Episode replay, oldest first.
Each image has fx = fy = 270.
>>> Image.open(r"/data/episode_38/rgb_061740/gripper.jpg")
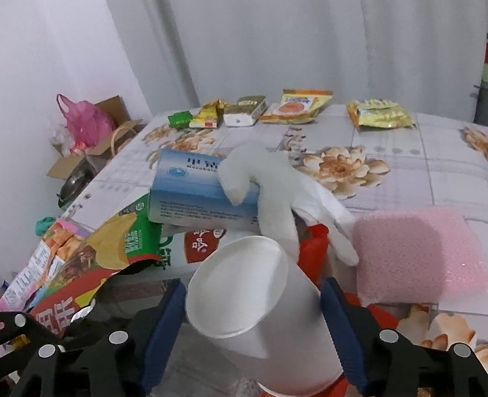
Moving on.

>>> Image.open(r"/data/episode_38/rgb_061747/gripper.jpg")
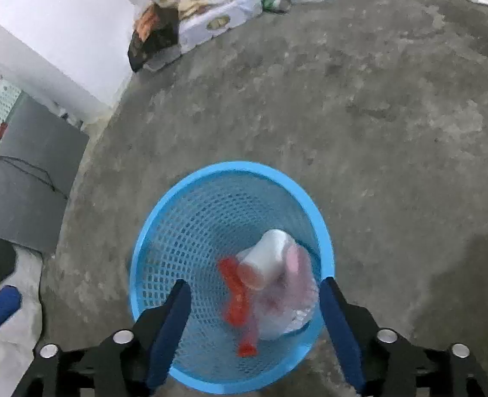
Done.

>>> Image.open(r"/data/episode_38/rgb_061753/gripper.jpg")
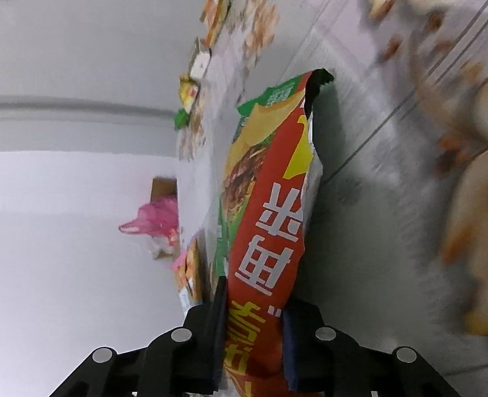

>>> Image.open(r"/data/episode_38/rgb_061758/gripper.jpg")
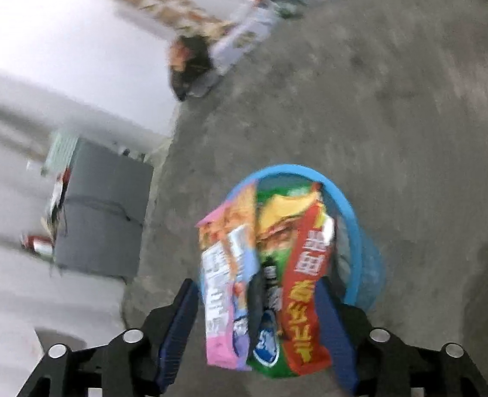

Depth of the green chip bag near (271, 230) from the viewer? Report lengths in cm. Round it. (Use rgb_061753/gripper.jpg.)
10

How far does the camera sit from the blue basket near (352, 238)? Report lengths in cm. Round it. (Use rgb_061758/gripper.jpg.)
29

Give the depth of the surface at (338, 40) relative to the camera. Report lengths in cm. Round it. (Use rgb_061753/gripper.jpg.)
12

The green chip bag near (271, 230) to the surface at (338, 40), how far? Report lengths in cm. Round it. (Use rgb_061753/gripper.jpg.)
11

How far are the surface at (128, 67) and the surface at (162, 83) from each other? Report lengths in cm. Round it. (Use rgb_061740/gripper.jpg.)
20

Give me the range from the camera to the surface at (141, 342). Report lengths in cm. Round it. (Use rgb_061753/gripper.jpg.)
136

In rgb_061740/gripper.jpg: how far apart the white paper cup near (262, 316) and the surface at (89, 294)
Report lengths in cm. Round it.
11

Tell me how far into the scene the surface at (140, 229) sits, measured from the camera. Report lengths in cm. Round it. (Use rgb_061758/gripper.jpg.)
119

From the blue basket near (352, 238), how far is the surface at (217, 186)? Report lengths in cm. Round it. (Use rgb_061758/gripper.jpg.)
62

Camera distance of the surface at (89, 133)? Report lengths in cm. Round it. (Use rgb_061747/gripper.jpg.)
108

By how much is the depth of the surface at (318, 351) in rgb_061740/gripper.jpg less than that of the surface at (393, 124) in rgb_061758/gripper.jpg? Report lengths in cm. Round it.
37

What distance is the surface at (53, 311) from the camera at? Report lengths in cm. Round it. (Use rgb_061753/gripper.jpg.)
119

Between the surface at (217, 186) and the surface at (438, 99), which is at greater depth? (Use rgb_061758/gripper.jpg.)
surface at (217, 186)

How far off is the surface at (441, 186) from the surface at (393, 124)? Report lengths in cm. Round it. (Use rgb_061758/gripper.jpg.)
17

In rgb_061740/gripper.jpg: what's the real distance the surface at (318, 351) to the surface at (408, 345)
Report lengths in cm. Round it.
6

